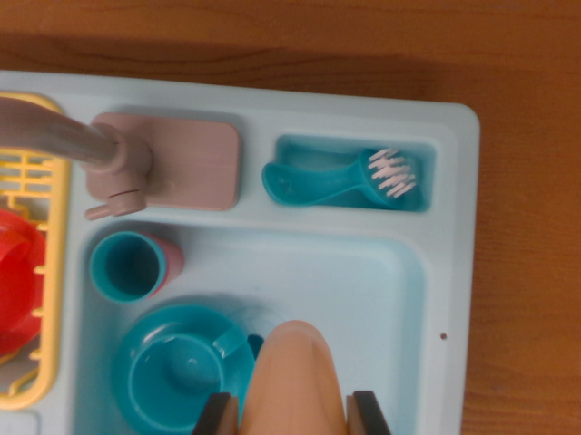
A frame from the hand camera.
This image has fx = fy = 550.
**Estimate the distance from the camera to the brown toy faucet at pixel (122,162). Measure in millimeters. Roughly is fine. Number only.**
267

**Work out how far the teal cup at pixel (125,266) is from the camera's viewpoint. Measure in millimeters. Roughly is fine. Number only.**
358

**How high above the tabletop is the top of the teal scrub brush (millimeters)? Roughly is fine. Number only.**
109

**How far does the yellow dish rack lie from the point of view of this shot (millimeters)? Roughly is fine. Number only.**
364

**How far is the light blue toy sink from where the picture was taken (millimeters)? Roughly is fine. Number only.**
381

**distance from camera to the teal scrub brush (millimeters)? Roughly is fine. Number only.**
328

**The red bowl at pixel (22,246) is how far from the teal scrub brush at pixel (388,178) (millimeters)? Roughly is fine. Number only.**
237

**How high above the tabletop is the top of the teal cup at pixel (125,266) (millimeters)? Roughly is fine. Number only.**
108

